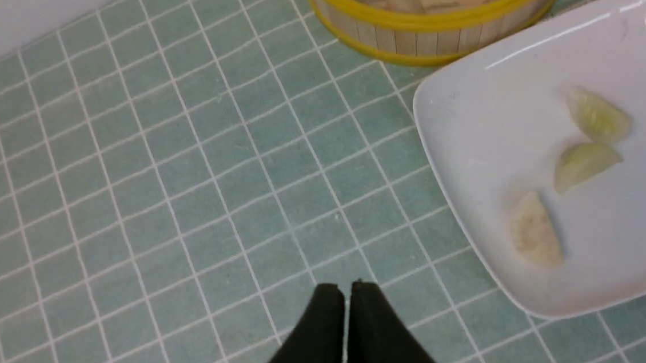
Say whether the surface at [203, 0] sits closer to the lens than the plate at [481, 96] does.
No

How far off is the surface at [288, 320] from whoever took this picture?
43 cm

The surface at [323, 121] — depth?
48 cm

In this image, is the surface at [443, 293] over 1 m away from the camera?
No

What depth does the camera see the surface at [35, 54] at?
57 cm

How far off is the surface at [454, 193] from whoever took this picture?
42 cm

